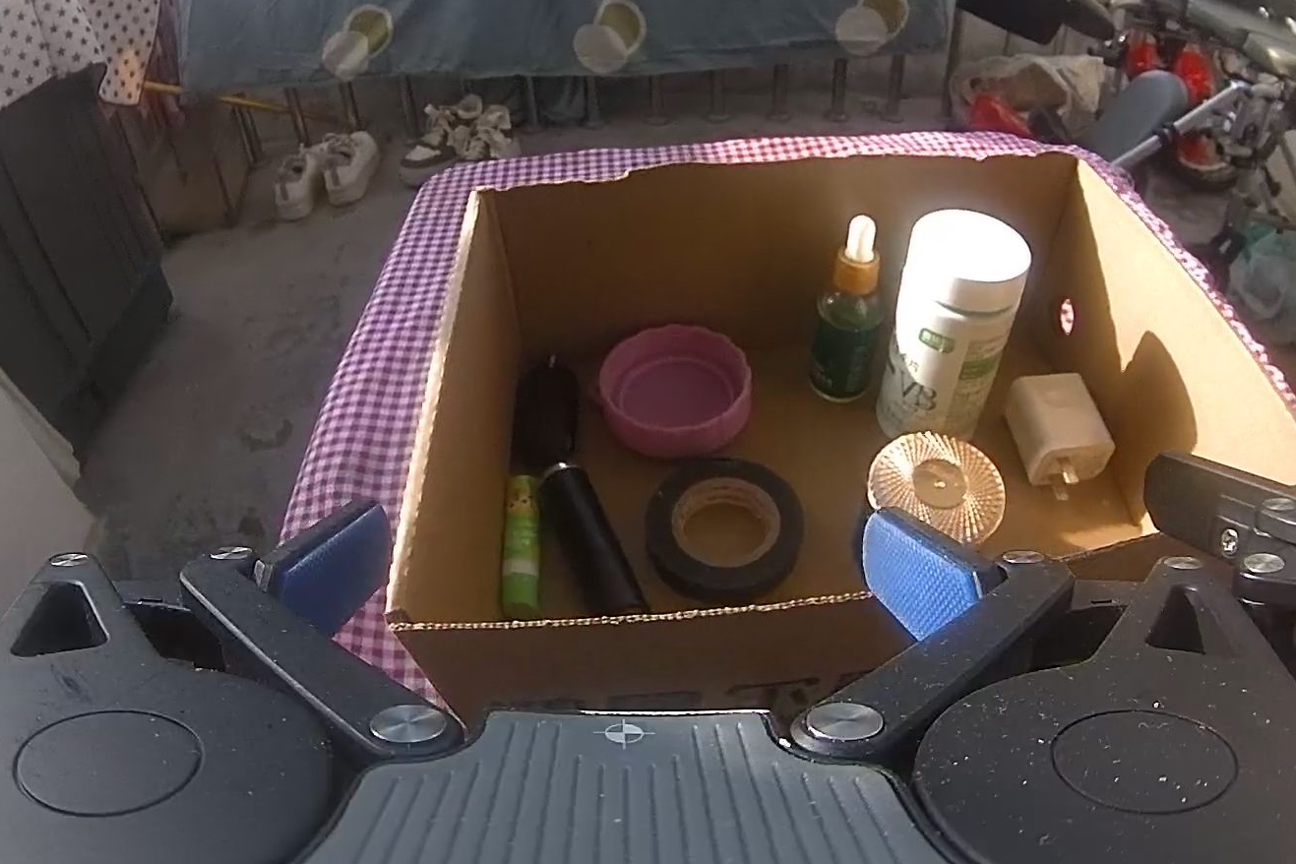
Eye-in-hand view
The estimated distance from the black cylinder at column 591, row 555 to the black tape roll at column 724, row 527 is 6 centimetres.
Of the two, the open cardboard box and the dark cabinet, the farther is the dark cabinet.
From the white bottle at column 956, row 329 to the white charger at column 1059, row 442 it is 8 centimetres.
Edge to edge, the pink bowl spans 7 centimetres.
